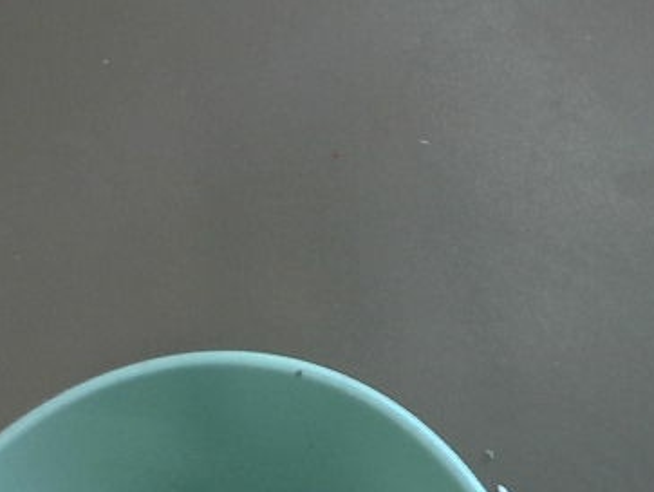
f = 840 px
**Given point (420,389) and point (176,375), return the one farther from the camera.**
point (420,389)

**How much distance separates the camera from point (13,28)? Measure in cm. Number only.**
30.6

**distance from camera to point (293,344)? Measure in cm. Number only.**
23.0

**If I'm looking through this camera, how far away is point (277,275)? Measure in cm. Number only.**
24.0

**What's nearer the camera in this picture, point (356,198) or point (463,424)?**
point (463,424)

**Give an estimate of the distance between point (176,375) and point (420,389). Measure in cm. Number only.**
6.7

